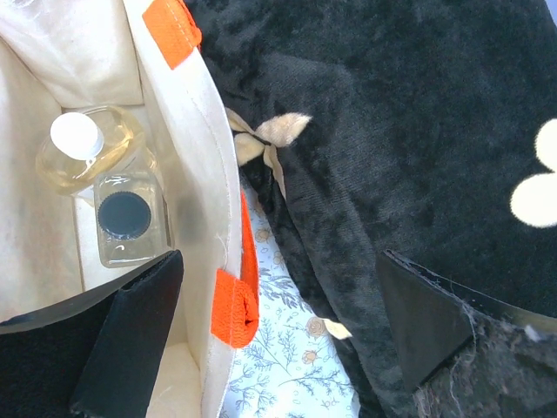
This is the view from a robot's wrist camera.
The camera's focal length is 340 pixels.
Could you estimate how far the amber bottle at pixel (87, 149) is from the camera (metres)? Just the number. 0.247
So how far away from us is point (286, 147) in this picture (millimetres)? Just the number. 319
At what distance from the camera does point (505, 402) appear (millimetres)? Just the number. 66
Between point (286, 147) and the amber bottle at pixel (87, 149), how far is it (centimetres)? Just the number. 16.4
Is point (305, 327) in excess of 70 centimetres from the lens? No
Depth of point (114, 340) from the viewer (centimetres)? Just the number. 9.1
